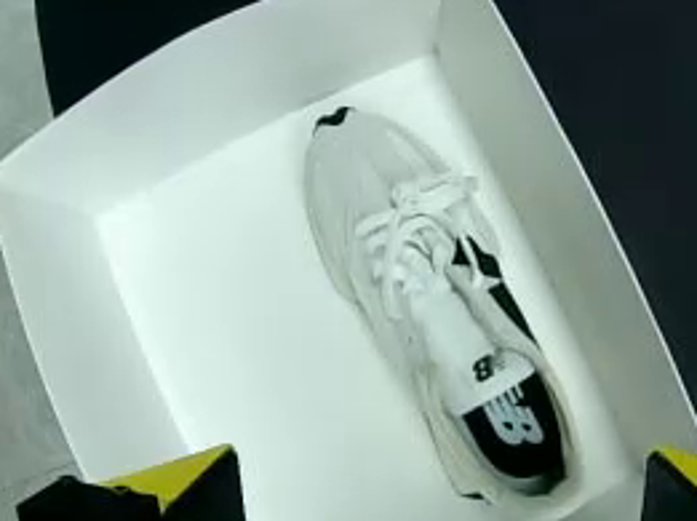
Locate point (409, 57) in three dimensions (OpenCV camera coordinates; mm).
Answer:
(44, -154, 409)

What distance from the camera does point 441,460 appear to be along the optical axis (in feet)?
1.235

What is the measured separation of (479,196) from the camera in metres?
0.403

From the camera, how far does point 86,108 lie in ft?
0.939

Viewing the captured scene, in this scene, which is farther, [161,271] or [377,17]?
[161,271]

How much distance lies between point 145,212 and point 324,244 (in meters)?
0.155

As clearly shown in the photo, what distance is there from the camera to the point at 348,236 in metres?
0.341

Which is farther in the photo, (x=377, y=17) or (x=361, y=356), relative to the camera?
(x=361, y=356)

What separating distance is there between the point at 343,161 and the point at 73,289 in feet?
0.648

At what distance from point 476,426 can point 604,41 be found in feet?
1.059

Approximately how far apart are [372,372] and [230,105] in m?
0.209

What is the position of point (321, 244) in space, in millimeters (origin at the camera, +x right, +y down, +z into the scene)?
(-18, -10, 375)

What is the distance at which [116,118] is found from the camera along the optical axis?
31.3 centimetres

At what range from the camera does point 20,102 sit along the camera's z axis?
4.283 ft

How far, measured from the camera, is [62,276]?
13.24 inches

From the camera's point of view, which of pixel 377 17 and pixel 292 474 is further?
pixel 292 474

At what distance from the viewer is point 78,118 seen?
292mm
